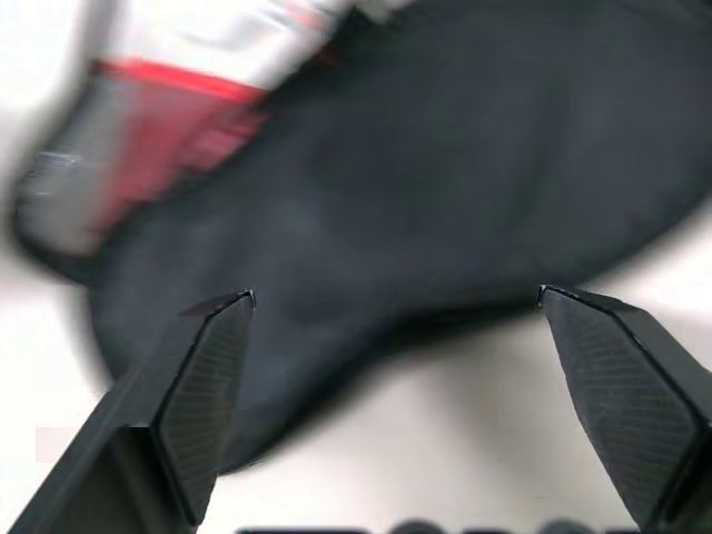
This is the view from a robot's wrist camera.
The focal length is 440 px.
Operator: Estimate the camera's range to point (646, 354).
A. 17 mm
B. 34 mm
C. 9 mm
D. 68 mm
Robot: D.
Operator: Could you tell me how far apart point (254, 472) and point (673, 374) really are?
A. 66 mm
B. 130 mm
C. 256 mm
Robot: B.
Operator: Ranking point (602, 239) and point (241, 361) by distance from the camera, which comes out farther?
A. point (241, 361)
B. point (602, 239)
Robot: B.
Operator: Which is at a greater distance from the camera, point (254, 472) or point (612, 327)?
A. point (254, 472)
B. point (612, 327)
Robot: A.
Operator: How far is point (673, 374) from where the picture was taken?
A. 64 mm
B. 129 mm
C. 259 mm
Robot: A.
